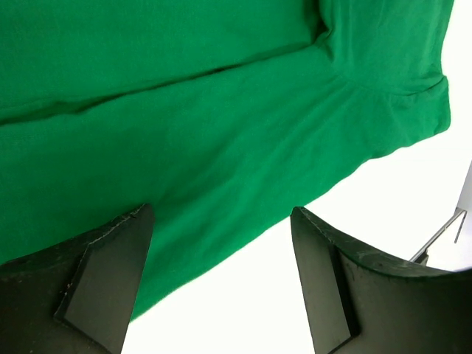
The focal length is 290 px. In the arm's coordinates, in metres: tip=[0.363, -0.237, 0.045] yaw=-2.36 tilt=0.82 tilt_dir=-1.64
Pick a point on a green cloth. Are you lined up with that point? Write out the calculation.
Green cloth: at (222, 113)
Going straight down, the gripper lands at: (197, 197)
Offset right in the image ~ 0.016 m
Offset up in the image ~ 0.046 m
Image right, in the arm's axes = (cos(yaw), sin(yaw)) = (cos(-2.36), sin(-2.36)) = (-0.710, -0.704)
Image up, in the arm's axes = (-sin(yaw), cos(yaw)) = (0.704, -0.710)
Move = offset right * image right + offset up * image up = 0.016 * (-0.710, -0.704) + 0.046 * (0.704, -0.710) = (0.021, -0.044) m
New position = tip + move = (0.363, -0.237) + (0.021, -0.044) = (0.384, -0.281) m
Distance to move = sqrt(0.021**2 + (-0.044)**2) = 0.049 m
Lined up (within 0.02 m)? 0.049 >= 0.02, so no
